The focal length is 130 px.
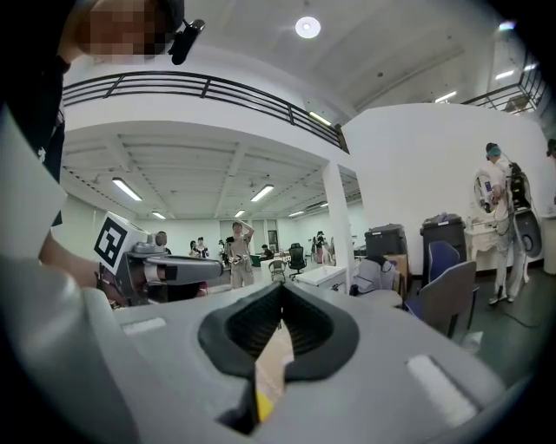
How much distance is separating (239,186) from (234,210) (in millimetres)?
2160

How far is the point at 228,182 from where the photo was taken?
2713 millimetres

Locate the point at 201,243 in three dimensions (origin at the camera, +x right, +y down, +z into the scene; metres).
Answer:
(-2.718, 0.869, 4.029)

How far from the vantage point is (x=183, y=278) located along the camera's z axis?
0.458 ft

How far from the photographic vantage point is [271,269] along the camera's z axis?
159.19 inches

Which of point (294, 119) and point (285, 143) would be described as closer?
point (285, 143)

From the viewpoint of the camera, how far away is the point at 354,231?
5.20 m

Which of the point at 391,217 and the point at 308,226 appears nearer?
the point at 391,217

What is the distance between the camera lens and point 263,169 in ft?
8.94

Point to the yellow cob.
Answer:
(262, 404)

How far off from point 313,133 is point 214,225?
535.2 centimetres

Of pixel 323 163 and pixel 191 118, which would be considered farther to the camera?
pixel 323 163

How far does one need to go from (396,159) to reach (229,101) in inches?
119.26

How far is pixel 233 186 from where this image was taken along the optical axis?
3253 mm

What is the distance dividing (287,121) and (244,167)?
122.2 centimetres

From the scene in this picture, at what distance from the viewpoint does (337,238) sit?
2.06 m

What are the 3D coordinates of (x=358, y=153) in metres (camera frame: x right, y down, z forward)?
(1.741, -1.475, 2.546)

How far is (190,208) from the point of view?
4298 millimetres
